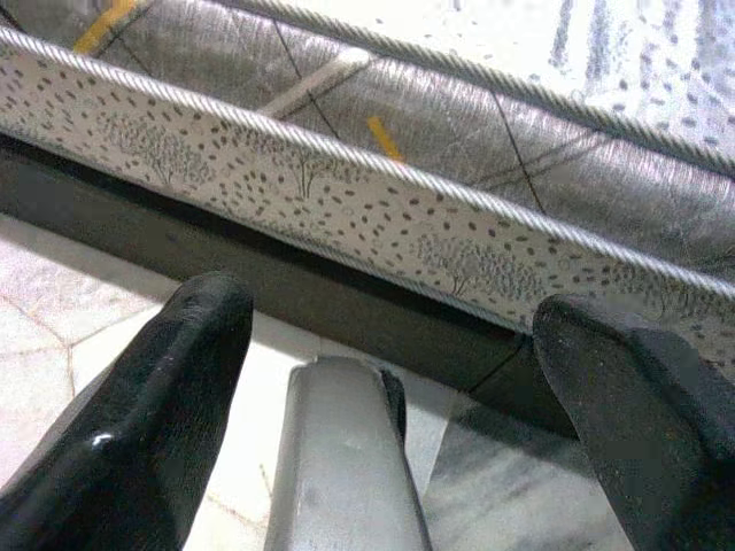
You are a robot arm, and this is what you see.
Query: I'd like the distance from the camera to the point at (643, 460). (in cm) Roughly is fine. Number only.
Result: 7
Query: I'd like the distance from the camera to the point at (37, 290). (in cm) Roughly is fine. Number only.
Result: 60
Query: I'd like the distance from the camera to the point at (596, 233). (in cm) Roughly is fine. Number only.
Result: 29
Query: I'd like the distance from the camera to the point at (461, 436). (in cm) Roughly is fine. Number only.
Result: 56
Query: I'd like the distance from the camera to the point at (539, 109). (in cm) Roughly is fine. Number only.
Result: 26
Query: I'd like the distance from the camera to the point at (451, 408). (in cm) Roughly is fine. Number only.
Result: 58
Query: Give the depth of the point at (204, 187) relative to the camera. (in cm) Roughly is fine. Number only.
Result: 43
Query: I want to know how far the point at (461, 436) is from the point at (643, 460). (in cm) Roughly is fine. Number only.
Result: 53
